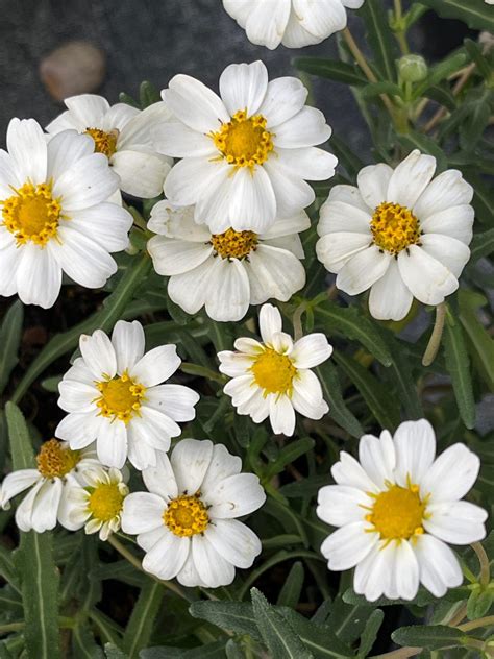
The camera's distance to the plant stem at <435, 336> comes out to 26 cm.
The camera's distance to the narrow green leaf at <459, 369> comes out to 26 cm.
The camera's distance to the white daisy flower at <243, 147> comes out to 24 cm.
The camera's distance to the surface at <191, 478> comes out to 26 cm.
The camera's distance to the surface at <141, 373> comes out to 25 cm.
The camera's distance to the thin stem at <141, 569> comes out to 29 cm.
